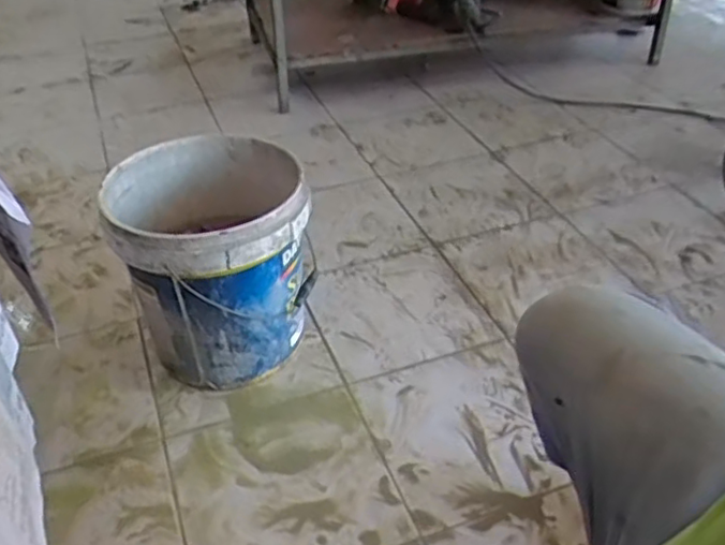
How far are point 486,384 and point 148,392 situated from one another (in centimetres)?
56.9

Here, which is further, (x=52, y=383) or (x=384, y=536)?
(x=52, y=383)

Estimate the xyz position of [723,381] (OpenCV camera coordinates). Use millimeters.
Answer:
(290, 87, 575)

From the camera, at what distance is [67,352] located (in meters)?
1.28

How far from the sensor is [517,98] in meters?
2.31

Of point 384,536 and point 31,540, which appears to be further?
point 384,536

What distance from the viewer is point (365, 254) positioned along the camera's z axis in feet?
5.01

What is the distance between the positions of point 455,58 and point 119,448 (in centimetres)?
181.0

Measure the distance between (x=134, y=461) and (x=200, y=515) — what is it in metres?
0.16

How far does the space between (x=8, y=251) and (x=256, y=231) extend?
38.6cm

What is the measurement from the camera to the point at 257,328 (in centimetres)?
112.7

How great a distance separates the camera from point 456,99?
2234 millimetres

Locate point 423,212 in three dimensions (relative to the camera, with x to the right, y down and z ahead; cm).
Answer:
(14.0, -13.7, 165.2)

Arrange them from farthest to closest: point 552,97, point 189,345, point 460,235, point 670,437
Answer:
1. point 552,97
2. point 460,235
3. point 189,345
4. point 670,437

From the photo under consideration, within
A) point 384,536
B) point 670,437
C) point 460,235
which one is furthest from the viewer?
point 460,235

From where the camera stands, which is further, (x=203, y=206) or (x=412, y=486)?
(x=203, y=206)

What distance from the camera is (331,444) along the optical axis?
1.10 meters

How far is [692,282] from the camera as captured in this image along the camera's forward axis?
1.46 m

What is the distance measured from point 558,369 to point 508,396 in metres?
0.58

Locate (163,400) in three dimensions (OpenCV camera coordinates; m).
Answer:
(-0.331, 0.213, 1.190)

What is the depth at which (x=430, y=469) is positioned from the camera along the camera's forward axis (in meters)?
1.06

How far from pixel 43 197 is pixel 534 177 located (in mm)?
1231

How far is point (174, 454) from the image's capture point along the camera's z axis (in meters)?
1.10
